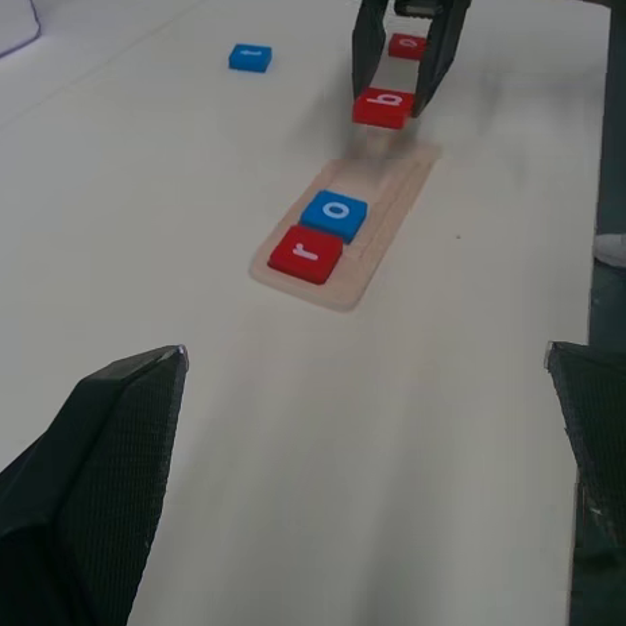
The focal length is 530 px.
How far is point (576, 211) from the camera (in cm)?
34.2
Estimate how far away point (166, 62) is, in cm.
46.0
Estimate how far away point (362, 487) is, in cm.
21.0
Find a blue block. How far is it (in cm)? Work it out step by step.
Position in the image: (251, 55)
Edge pixels: (230, 56), (271, 60)
Span in pixels = sqrt((271 - 230)**2 + (60 - 56)**2) = 41 px
True span ~ 3.6 cm
Distance from the camera = focal length * true span / span in pixels = 530 * 3.6 / 41 = 46.5 cm
